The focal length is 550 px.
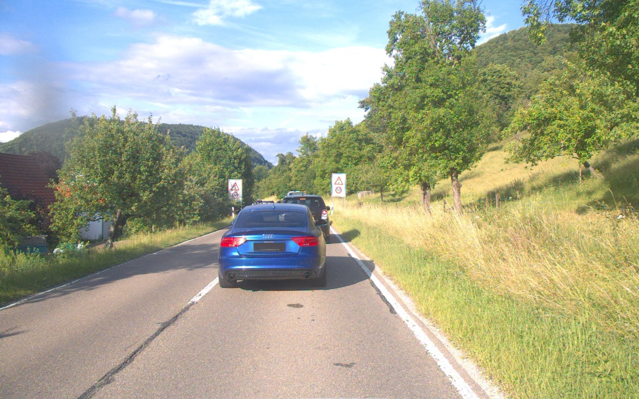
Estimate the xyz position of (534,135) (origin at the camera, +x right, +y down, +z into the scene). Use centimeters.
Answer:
(869, -249, 2208)

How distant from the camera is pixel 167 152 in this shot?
2619 cm

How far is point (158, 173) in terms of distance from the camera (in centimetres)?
2643

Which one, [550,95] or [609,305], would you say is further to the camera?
[550,95]

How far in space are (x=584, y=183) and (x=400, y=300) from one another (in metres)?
15.4

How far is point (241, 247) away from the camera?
878cm

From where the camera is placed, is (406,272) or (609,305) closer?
(609,305)

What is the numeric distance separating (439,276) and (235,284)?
3531mm

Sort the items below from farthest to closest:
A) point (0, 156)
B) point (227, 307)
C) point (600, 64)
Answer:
point (0, 156)
point (600, 64)
point (227, 307)

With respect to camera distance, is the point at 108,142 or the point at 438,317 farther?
the point at 108,142

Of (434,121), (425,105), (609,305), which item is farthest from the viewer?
(425,105)

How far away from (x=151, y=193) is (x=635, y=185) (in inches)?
799

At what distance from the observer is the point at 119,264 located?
46.1 feet

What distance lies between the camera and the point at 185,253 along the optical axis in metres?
16.1

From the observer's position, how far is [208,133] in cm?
5678

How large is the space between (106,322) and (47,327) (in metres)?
0.69

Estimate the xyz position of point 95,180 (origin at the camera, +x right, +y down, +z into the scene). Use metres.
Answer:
(-10.02, -0.80, 24.71)

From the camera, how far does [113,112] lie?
26.6m

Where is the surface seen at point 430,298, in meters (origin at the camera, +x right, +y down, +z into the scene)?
(1.59, 1.36, 7.86)

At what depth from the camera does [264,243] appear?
28.0ft

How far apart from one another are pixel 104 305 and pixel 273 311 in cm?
252

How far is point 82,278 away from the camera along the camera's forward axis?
463 inches

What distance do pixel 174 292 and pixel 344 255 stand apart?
6112 millimetres
